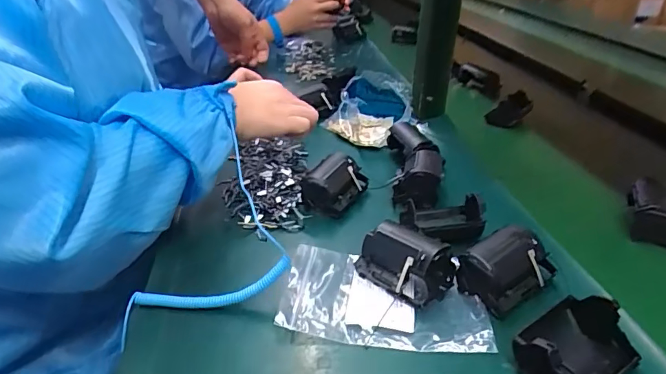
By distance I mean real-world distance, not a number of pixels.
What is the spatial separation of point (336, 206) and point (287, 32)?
81.1 cm

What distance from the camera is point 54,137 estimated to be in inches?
12.10

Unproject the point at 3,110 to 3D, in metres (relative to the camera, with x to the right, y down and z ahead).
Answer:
(-0.200, -0.047, 0.283)

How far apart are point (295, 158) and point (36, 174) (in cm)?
31.4

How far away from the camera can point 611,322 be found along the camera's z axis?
1.018 feet

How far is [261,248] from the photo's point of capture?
43.0 cm

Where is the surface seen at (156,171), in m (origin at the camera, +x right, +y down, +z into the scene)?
(-0.150, -0.013, 0.397)

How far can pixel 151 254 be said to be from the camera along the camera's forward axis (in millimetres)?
429

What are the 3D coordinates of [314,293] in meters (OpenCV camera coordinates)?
(-0.015, 0.084, 0.367)

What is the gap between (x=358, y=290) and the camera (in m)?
0.376

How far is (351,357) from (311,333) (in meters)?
0.035

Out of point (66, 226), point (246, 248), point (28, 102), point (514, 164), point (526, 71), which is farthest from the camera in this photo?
point (526, 71)

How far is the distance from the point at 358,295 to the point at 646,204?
0.291m

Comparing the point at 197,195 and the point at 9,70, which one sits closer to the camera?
the point at 9,70

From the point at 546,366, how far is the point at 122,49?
45.7 cm

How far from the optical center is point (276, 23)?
42.26 inches

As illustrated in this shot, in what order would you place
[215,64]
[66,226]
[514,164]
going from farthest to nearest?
[215,64]
[514,164]
[66,226]

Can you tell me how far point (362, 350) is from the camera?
324mm

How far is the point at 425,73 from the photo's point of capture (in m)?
0.658

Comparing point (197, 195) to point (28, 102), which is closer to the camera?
point (28, 102)

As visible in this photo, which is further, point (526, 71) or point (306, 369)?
point (526, 71)

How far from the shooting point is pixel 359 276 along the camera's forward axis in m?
0.390

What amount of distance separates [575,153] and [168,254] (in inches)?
30.49
